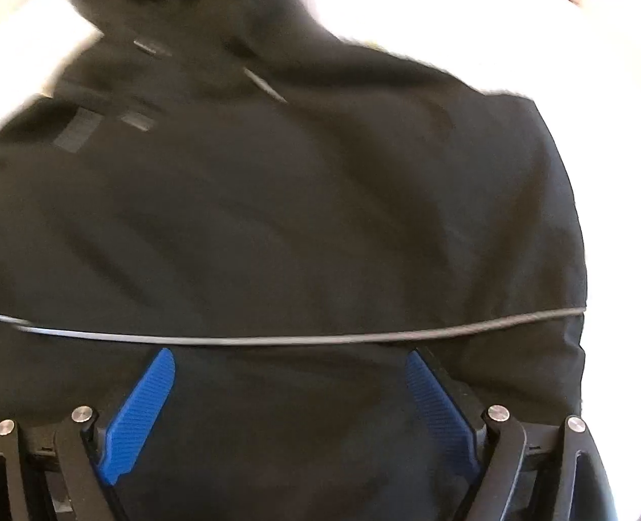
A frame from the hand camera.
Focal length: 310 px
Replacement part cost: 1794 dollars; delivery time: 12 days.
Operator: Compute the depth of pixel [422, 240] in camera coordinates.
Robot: 17.6 cm
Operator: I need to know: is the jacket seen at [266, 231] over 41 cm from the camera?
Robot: No
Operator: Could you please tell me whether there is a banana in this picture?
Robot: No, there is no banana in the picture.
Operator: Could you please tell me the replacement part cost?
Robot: 1794 dollars
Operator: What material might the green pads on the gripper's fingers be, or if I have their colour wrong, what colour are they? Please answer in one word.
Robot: Blue
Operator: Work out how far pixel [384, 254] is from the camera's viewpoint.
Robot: 17.3 cm
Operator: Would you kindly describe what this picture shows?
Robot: A dark fabric item that looks like a jacket, with a thin light grey stripe across it, lies against a bright white background, with the gripper's two fingers visible at the bottom.
